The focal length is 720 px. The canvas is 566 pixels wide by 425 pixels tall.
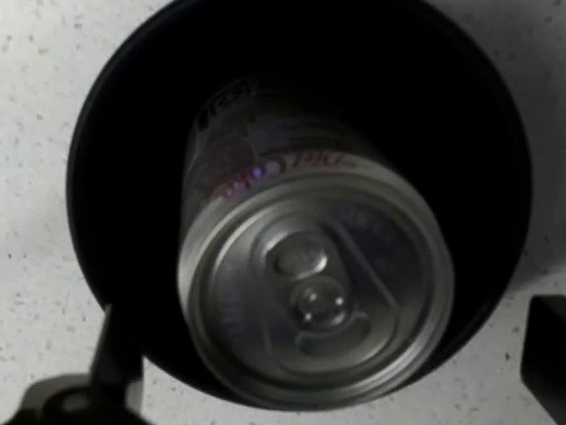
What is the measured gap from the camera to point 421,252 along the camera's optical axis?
14.3 centimetres

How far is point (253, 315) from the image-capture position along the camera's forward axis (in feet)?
0.473

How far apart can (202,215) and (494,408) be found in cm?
17.3

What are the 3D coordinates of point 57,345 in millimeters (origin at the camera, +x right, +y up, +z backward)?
(-88, -51, -267)

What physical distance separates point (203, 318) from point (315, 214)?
0.031m

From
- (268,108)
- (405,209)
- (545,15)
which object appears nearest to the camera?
(405,209)

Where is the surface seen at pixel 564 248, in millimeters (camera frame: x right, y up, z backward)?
(94, -13, -254)

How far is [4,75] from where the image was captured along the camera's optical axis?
24.4 cm

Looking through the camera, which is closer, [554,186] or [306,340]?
[306,340]

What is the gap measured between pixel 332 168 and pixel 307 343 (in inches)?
1.44

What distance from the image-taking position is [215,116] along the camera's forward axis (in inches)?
7.47

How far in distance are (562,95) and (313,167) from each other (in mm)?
136

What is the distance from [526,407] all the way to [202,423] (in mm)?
120

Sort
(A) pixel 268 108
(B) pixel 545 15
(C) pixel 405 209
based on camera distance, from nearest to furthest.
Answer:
(C) pixel 405 209
(A) pixel 268 108
(B) pixel 545 15

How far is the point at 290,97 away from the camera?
184 mm

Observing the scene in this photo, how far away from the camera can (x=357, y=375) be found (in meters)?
0.150

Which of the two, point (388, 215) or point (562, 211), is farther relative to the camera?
point (562, 211)

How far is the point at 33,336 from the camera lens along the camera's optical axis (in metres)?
0.267

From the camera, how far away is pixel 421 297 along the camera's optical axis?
0.146 meters

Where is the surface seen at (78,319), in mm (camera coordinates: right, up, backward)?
(-78, -41, -264)

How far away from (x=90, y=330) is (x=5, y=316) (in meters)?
0.034

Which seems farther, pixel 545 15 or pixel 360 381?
pixel 545 15

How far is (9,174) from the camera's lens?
25.2 cm
